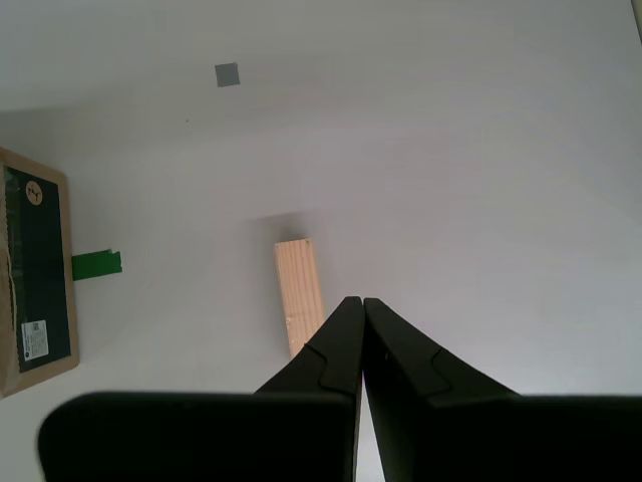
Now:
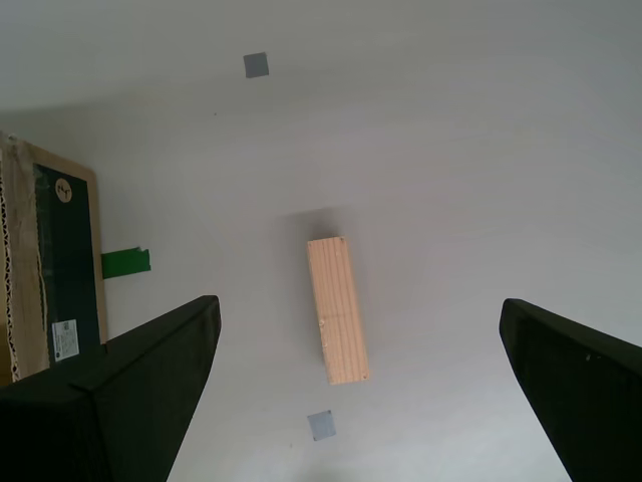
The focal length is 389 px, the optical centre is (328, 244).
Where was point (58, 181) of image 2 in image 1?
[29, 183]
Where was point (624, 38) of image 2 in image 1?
[564, 62]
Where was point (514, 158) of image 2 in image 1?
[468, 167]
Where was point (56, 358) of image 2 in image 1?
[26, 358]
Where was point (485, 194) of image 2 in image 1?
[441, 200]
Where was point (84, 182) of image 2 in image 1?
[55, 185]
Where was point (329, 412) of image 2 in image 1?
hidden
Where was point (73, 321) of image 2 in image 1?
[43, 322]
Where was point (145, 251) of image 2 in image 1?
[117, 253]
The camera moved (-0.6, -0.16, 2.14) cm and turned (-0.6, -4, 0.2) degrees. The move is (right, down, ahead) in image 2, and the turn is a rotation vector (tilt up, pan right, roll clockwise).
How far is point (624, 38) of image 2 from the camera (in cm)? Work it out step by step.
Match in image 1: (564, 62)
Lens distortion: small
With the camera's turn undone = (564, 62) rotated by (0.6, 4, -0.2) degrees = (604, 47)
Parallax in x = 604 − 624 = -20 px
Pixels from centre = 604 − 328 = 276 px
Depth = (focal length × move right − pixels from centre × move ahead) ÷ parallax = (389 × (-0.6) − 276 × 2.14) ÷ (-20) = (-233.4 − 590.64) ÷ (-20) = -824.04 ÷ (-20) = 41.2 cm
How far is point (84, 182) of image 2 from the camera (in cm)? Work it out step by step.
Match in image 1: (55, 185)
Lens distortion: small
With the camera's turn undone = (55, 185) rotated by (0.6, 4, -0.2) degrees = (93, 184)
Parallax in x = 93 − 84 = 9 px, too small to triangulate
Estimated depth ≈ 37.5 cm
